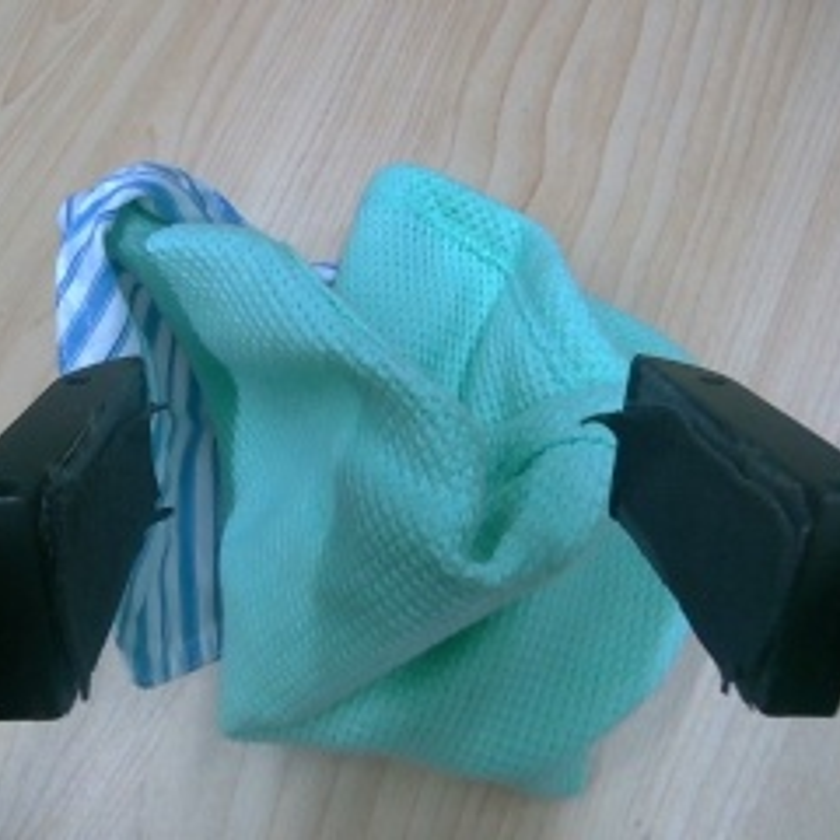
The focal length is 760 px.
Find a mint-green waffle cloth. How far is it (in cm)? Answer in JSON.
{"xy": [453, 621], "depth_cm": 12.3}
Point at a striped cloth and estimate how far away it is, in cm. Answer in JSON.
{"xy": [169, 568], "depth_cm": 16.5}
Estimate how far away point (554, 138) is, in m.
0.22
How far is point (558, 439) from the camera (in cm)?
12.6
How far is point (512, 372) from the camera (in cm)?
15.5
